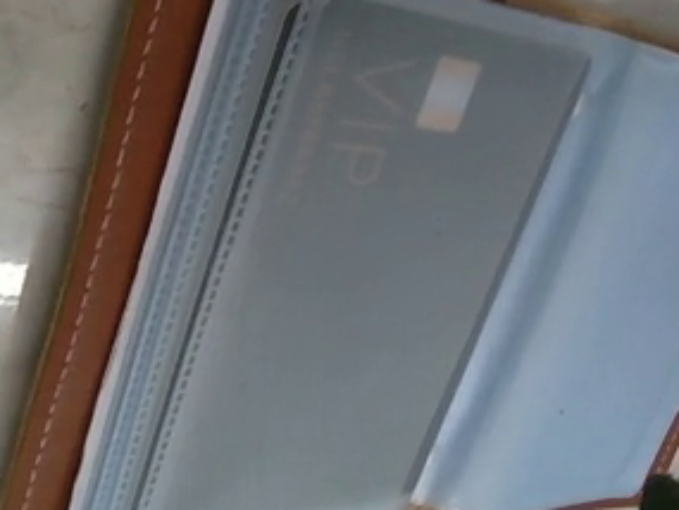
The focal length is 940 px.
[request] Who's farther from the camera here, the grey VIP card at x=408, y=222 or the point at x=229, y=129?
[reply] The grey VIP card at x=408, y=222.
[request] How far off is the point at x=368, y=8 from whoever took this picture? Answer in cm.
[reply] Roughly 12.3 cm.
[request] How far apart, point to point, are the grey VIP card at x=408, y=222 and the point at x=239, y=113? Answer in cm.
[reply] Roughly 3.6 cm.
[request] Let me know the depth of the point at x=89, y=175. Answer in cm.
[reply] Roughly 12.5 cm.
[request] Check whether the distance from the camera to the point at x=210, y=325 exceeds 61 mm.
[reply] Yep.
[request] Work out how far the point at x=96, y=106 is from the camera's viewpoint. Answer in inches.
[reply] Roughly 4.8 in.
